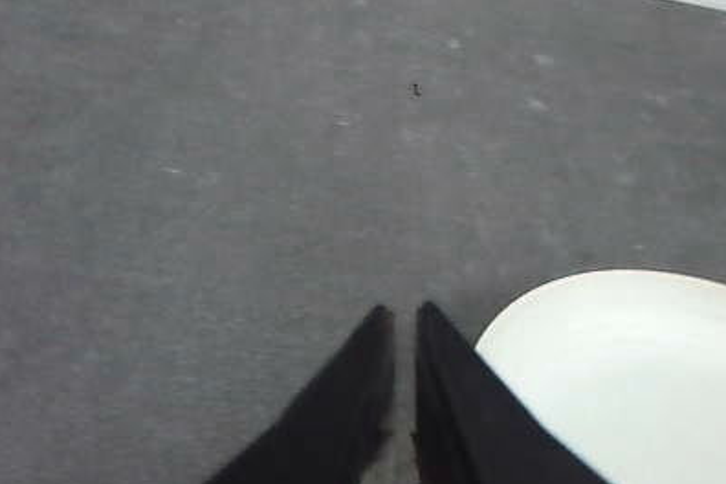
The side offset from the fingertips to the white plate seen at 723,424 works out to 11.5 centimetres right.
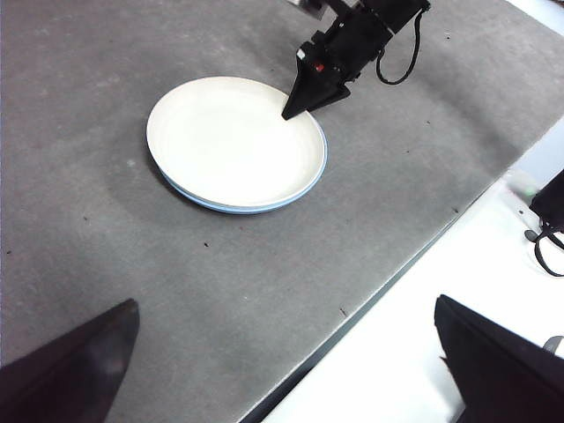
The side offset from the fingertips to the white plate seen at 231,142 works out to 7.0 centimetres left.
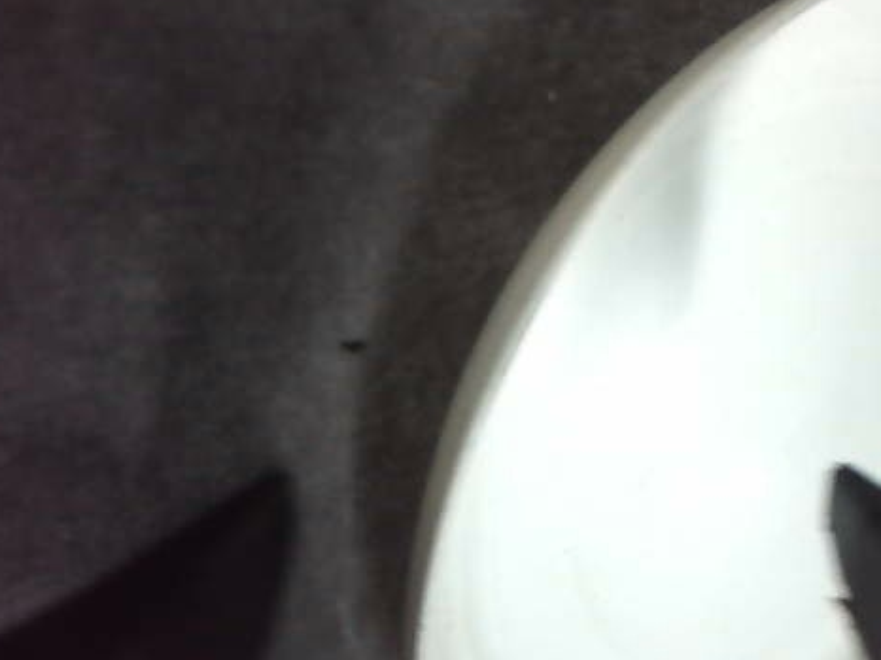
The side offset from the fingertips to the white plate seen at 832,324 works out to 5.5 centimetres right.
